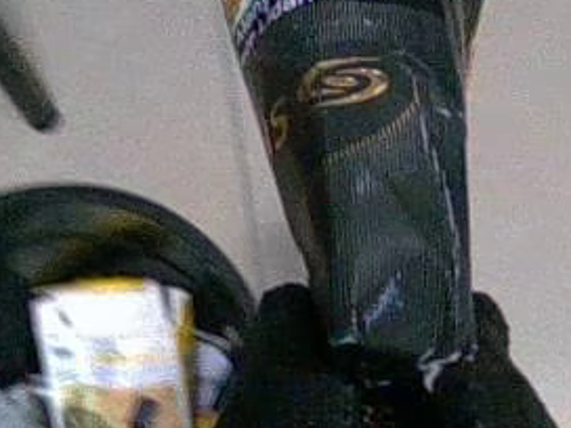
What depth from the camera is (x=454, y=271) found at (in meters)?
0.08

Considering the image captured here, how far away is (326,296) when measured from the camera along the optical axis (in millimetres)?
80

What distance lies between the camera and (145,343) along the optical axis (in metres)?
0.57

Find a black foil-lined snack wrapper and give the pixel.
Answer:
(362, 166)

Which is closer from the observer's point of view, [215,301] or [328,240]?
[328,240]

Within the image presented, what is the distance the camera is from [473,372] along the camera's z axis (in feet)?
0.25

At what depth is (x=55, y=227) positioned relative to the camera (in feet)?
1.79

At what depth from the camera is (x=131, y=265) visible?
1.890 ft

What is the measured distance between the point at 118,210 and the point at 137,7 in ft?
1.25

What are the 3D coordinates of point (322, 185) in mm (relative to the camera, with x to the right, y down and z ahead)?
(4, -3, 90)

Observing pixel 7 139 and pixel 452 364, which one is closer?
pixel 452 364

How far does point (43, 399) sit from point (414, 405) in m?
0.56

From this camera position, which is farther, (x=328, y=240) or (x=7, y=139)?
(x=7, y=139)

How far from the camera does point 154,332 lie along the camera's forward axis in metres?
0.57

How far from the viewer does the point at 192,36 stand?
0.82 meters

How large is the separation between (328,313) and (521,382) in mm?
19

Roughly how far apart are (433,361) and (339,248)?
0.01 metres

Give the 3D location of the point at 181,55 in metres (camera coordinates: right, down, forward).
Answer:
(-0.097, -0.148, 0.810)
